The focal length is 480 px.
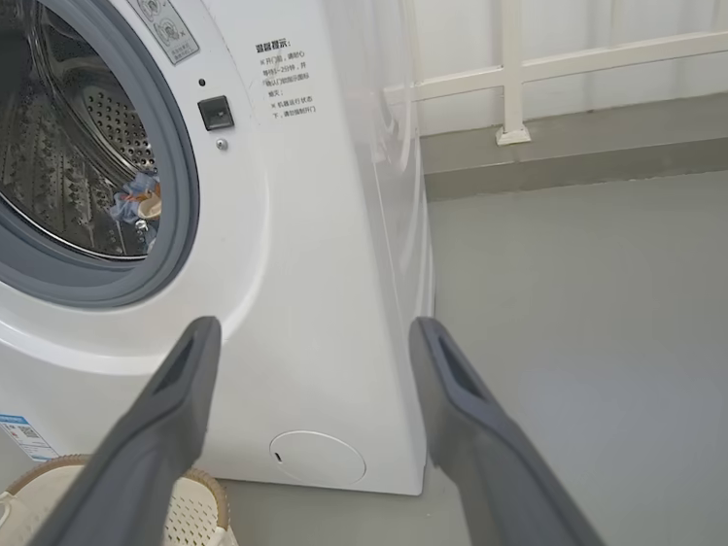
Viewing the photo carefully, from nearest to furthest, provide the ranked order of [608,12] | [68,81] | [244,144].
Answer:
1. [244,144]
2. [68,81]
3. [608,12]

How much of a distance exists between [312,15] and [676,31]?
37.39 inches

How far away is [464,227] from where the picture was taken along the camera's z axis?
3.119 ft

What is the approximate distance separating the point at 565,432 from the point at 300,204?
0.440 metres

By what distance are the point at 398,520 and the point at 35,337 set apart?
44.8 cm

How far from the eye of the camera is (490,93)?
102.2 cm

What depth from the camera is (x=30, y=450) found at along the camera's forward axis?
0.618 m

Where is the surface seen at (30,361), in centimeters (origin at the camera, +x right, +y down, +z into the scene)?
(-37.3, 10.2, 48.7)

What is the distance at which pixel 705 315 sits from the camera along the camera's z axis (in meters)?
0.680

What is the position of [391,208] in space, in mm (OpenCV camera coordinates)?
(23, -56, 414)

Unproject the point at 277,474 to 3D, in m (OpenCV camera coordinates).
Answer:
(-0.100, 0.234, 0.550)

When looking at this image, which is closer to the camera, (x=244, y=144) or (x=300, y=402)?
(x=244, y=144)

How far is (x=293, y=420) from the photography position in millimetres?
477

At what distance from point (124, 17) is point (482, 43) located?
2.692ft

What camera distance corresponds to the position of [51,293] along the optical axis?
1.455ft

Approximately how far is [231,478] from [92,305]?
0.280 metres

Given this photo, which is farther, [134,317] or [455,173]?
[455,173]

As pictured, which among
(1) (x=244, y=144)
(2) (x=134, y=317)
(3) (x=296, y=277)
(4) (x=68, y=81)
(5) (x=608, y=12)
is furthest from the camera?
(5) (x=608, y=12)

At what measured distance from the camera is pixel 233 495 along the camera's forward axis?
1.919ft

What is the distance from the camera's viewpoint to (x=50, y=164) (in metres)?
0.564

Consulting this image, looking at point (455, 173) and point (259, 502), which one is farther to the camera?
point (455, 173)

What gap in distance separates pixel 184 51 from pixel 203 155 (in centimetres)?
7.3

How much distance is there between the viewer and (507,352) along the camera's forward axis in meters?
0.693
